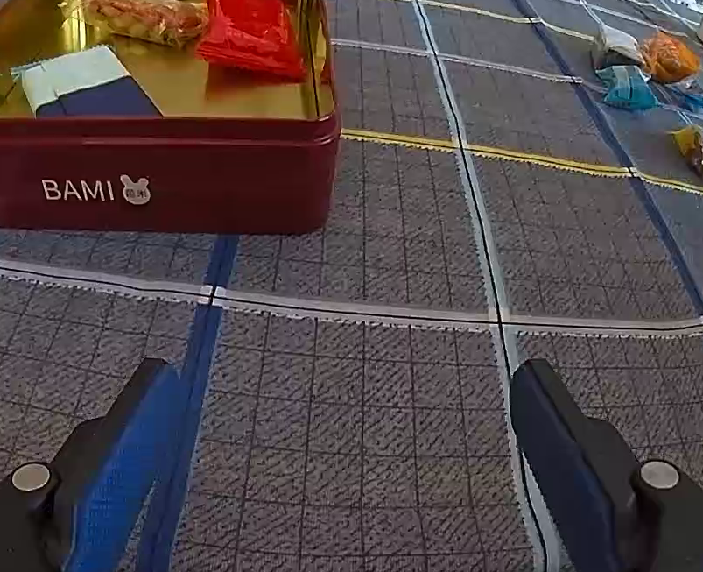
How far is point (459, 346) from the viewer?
0.187 meters

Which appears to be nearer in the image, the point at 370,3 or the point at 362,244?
the point at 362,244

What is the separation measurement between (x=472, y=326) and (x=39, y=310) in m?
0.156

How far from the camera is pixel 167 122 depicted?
16.5 cm

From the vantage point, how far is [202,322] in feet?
0.583

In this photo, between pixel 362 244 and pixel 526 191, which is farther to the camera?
pixel 526 191

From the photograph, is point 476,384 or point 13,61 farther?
point 13,61

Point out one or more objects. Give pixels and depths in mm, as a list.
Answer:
- red packet (253, 33): 285 mm
- white-and-blue packet (87, 85): 233 mm

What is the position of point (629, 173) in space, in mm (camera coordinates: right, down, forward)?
(163, -62, 279)

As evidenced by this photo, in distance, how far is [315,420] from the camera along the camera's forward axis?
0.531 feet

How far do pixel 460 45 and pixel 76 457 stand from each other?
0.369 meters

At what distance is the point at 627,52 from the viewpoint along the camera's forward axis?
34.8 centimetres

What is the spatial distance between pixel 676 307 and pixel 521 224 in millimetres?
84

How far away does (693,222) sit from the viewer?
0.847ft

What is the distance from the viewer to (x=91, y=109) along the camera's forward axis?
0.221 meters

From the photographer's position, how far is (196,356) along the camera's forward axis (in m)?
0.169

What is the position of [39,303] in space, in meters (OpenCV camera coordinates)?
(-0.111, 0.009, 0.170)

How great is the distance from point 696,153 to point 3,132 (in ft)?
1.224
